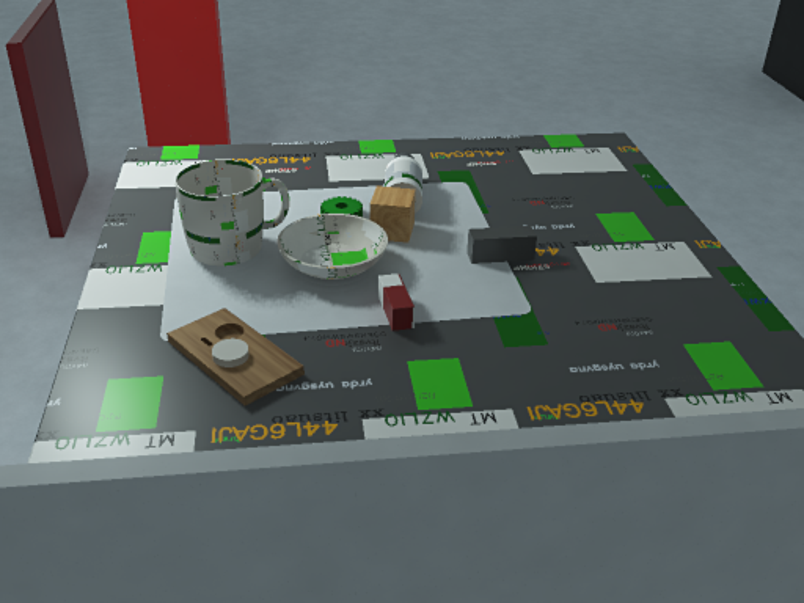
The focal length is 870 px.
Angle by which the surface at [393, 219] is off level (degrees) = 90
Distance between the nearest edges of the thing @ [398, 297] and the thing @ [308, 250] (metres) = 0.02
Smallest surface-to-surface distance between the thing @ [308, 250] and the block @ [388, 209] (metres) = 0.01
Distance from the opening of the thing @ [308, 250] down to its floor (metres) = 0.03
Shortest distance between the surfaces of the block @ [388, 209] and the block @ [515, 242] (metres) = 0.07
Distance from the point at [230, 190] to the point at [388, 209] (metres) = 0.19
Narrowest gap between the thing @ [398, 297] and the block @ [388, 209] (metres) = 0.12
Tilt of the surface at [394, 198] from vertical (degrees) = 88
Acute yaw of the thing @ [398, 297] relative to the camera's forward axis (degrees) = 15
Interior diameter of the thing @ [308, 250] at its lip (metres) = 0.12
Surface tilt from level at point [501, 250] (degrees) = 90
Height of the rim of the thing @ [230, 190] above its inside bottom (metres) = 0.09
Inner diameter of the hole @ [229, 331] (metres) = 0.03
